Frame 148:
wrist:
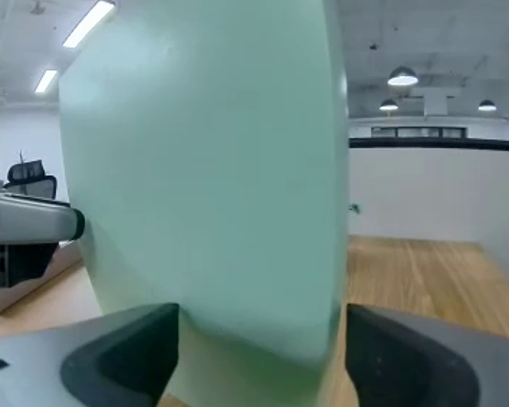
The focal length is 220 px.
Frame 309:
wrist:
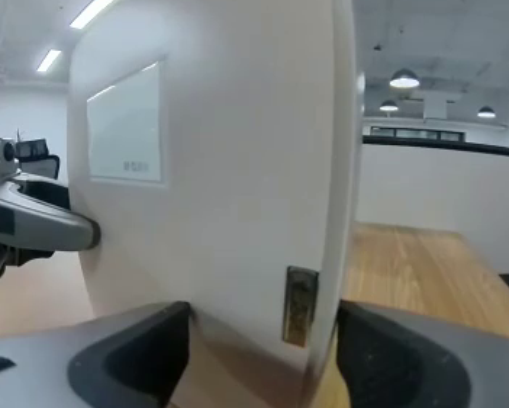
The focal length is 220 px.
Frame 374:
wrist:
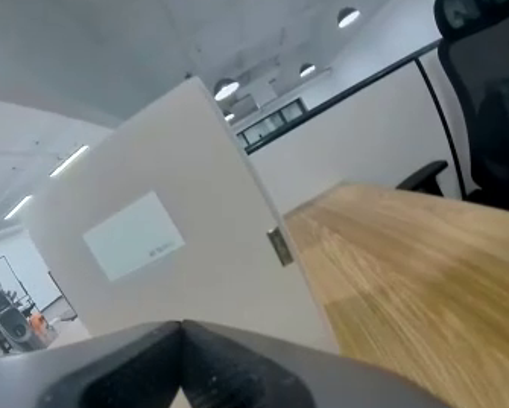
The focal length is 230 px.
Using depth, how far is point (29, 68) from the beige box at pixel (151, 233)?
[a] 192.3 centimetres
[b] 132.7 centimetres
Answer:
a
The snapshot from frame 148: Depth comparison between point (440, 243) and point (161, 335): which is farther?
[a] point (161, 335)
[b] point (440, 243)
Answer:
b
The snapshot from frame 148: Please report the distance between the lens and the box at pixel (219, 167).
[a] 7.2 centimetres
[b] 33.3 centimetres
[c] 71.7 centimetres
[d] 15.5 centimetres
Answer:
a
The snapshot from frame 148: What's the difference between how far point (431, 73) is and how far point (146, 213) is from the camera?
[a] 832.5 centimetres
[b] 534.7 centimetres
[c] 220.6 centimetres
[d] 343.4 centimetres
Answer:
d
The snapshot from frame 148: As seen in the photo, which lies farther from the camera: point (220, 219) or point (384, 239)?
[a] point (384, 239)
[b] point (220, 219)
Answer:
a
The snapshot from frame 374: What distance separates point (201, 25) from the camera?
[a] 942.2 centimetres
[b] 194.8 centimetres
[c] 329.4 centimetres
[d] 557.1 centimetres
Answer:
c
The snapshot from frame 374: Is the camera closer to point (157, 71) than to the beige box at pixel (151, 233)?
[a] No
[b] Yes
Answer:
a
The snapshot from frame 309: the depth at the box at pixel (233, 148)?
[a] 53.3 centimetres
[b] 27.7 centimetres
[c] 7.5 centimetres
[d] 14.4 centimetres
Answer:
c
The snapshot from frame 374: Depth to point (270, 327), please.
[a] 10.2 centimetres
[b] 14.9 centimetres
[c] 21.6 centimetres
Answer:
c
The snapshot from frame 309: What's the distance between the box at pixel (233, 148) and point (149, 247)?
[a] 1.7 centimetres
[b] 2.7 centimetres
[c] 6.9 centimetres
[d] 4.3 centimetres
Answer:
c
